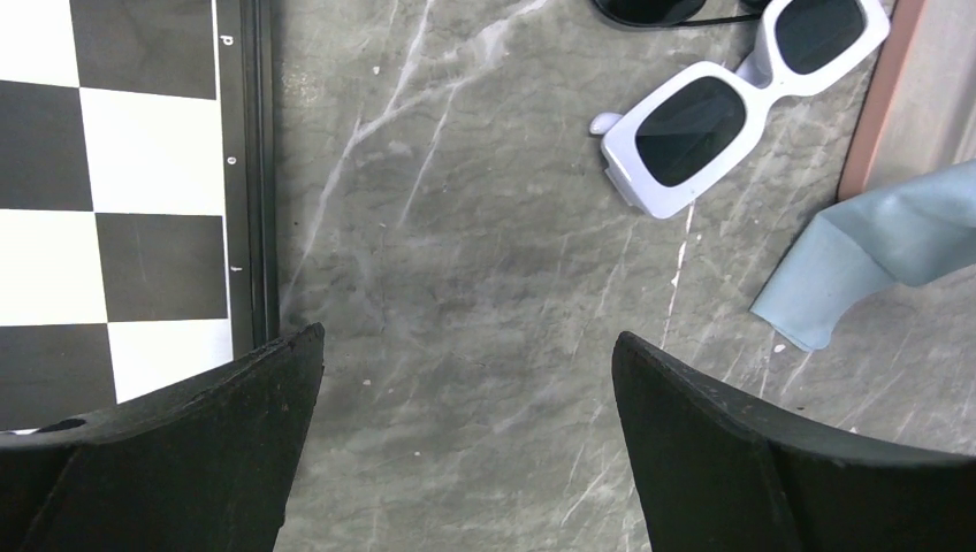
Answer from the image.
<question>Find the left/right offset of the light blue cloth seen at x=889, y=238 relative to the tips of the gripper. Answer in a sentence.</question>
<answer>Relative to the jaws, the side-to-side position of the light blue cloth is 8.4 inches right.</answer>
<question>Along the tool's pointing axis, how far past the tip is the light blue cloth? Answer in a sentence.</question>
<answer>The forward offset of the light blue cloth from the gripper's fingertips along the tool axis is 3.9 inches.</answer>
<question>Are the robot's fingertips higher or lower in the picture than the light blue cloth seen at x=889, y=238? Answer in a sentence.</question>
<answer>The robot's fingertips are lower in the picture.</answer>
